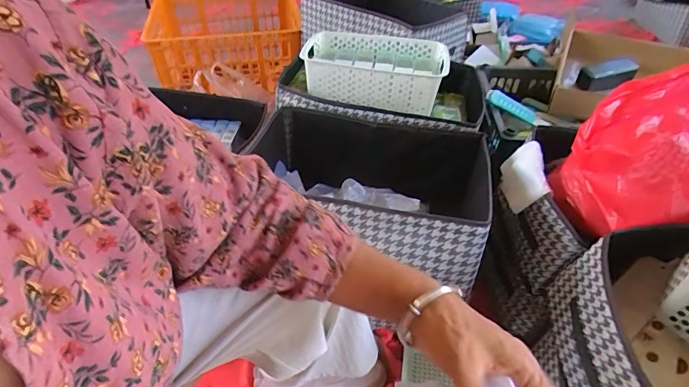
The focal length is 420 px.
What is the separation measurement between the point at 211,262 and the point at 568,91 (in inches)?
39.75

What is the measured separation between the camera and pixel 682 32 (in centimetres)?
211.2

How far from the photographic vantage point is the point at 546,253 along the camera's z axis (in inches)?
27.96

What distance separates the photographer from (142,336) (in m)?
0.256

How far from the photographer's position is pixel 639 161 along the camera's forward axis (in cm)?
54.8

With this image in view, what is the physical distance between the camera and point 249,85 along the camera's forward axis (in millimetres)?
1289

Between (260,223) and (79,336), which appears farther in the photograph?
(260,223)

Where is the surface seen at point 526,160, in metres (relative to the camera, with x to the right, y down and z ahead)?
(0.325, -0.060, 0.750)

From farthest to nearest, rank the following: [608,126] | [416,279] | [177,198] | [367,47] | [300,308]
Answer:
[367,47]
[608,126]
[300,308]
[416,279]
[177,198]

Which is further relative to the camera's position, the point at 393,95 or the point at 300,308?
the point at 393,95

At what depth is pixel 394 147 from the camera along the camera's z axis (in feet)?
2.820

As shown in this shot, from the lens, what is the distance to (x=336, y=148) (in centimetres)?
88.8

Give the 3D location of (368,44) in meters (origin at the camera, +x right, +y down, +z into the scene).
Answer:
(0.055, -0.339, 0.954)

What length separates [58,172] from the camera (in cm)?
19.5

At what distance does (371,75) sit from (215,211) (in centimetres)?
56.8

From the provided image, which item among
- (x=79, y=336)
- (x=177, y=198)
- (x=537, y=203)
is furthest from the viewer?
(x=537, y=203)

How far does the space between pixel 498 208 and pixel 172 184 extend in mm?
774

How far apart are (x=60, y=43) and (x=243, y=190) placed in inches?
6.79

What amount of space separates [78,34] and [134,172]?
73 mm

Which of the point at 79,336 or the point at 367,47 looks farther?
the point at 367,47

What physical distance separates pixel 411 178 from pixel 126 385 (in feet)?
2.363

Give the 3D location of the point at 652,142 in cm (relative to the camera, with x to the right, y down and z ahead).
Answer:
(39.9, -6.7, 54.2)

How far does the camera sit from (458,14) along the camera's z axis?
1149 millimetres
